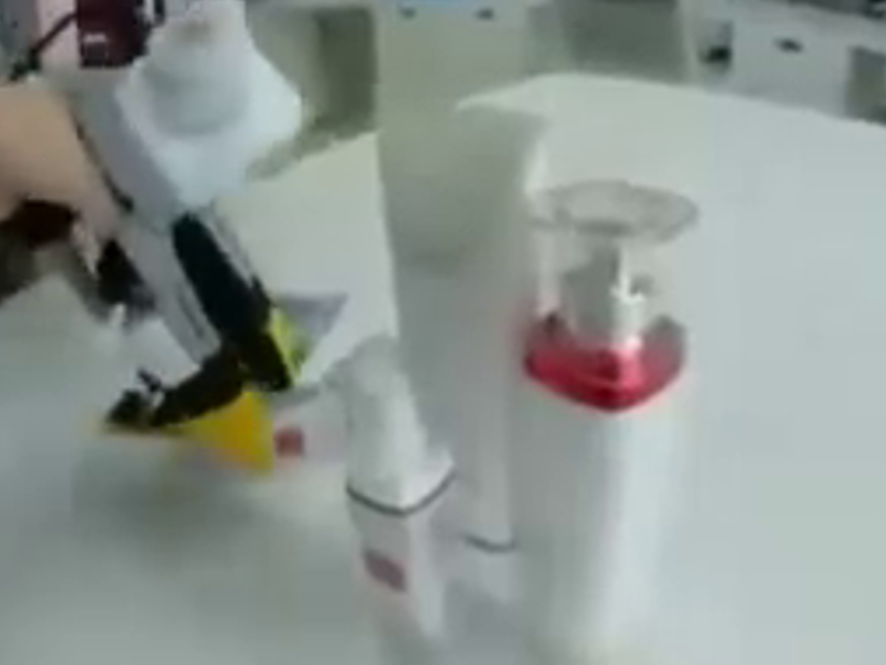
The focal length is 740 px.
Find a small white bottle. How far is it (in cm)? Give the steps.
Pixel: (397, 470)
Opposite edges: (348, 496), (446, 490)
Size in the image = sqrt((446 - 348)^2 + (496 - 490)^2) = 98 px
True size ≈ 3.1 cm
Depth = focal length * true size / size in the image = 740 * 3.1 / 98 = 23.4 cm
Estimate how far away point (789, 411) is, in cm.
38.9
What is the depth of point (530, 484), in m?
0.218
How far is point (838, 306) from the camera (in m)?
0.489
